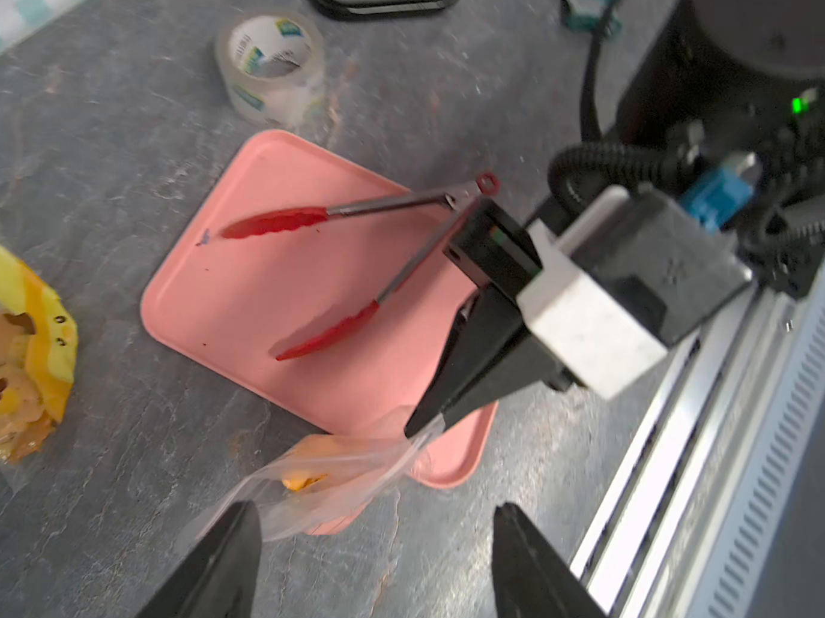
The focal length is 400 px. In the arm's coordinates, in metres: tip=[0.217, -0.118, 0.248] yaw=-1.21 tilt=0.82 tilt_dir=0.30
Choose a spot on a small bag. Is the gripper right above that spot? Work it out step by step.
Small bag: pixel (328, 479)
Where the gripper would land: (359, 491)
Offset right in the image ~ -0.016 m
Offset up in the image ~ 0.004 m
Image right, in the arm's axes = (cos(yaw), sin(yaw)) = (cos(-1.21), sin(-1.21)) = (0.353, -0.936)
Image up, in the arm's axes = (-sin(yaw), cos(yaw)) = (0.936, 0.353)
Move = offset right * image right + offset up * image up = -0.016 * (0.353, -0.936) + 0.004 * (0.936, 0.353) = (-0.002, 0.016) m
Goal = tip + move = (0.217, -0.118) + (-0.002, 0.016) = (0.215, -0.102) m
Length of the move = sqrt((-0.002)**2 + 0.016**2) = 0.016 m
Lined up (within 0.02 m)? 0.016 < 0.02, so yes
